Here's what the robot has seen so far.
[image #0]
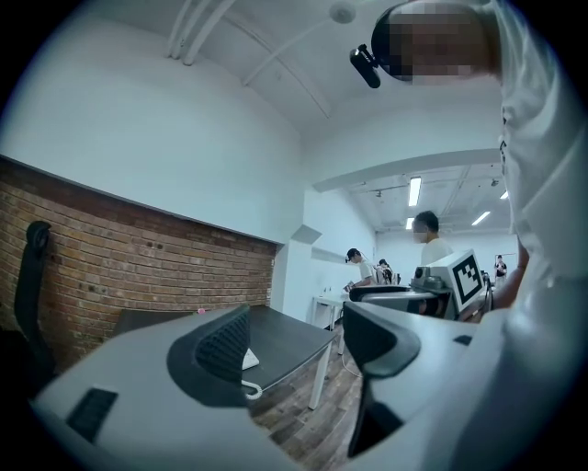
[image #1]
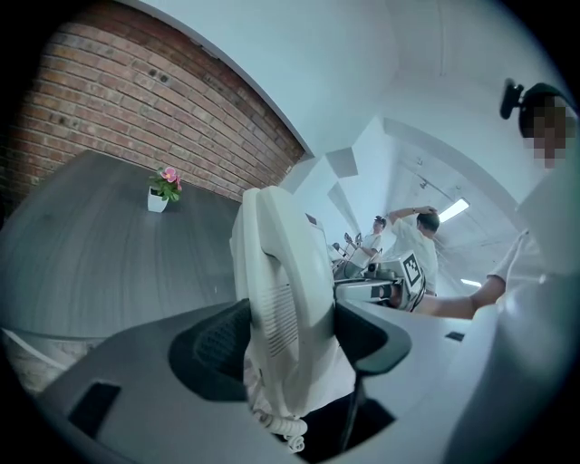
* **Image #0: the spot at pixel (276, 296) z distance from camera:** 1.38 m
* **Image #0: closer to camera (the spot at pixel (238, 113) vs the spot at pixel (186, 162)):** the spot at pixel (186, 162)
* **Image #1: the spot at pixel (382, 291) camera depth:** 0.19 m
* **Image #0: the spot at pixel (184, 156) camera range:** 0.74 m
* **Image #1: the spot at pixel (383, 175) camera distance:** 2.18 m
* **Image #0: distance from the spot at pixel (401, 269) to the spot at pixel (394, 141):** 5.10 m
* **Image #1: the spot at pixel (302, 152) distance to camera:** 1.08 m
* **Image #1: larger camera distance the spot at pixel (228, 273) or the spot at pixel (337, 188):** the spot at pixel (337, 188)
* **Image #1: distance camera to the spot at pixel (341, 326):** 0.07 m
